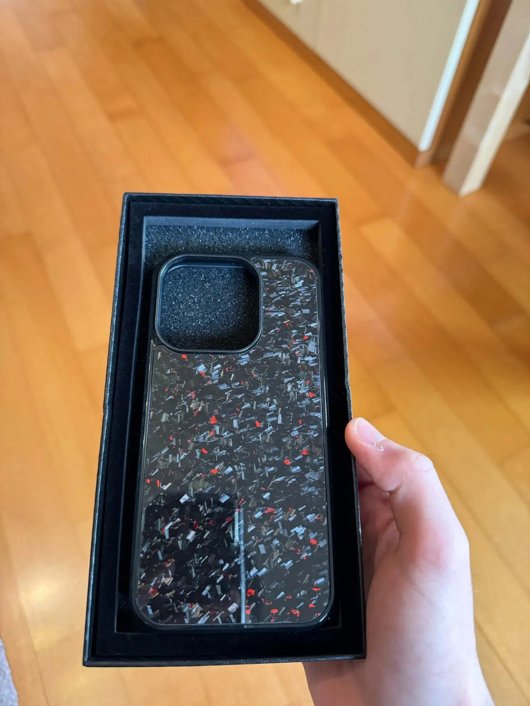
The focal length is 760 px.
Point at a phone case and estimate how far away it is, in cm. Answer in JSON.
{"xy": [237, 471], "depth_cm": 29.9}
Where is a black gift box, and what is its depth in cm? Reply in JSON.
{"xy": [126, 412], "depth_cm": 30.7}
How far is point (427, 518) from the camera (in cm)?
30.7
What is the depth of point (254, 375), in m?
0.313
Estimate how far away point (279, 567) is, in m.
0.292
